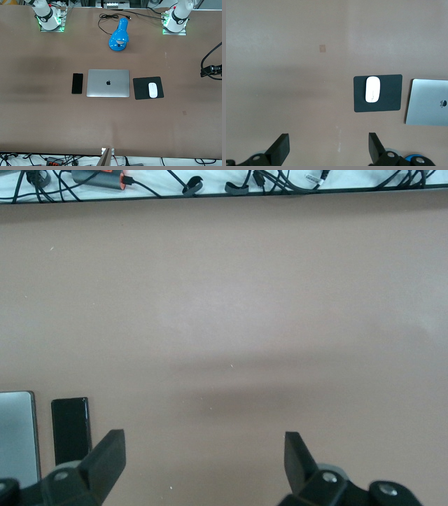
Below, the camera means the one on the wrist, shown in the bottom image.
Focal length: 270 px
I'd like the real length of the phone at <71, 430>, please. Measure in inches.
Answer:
5.0in
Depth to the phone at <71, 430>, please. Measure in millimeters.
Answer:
549mm
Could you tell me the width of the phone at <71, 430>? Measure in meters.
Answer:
0.075m
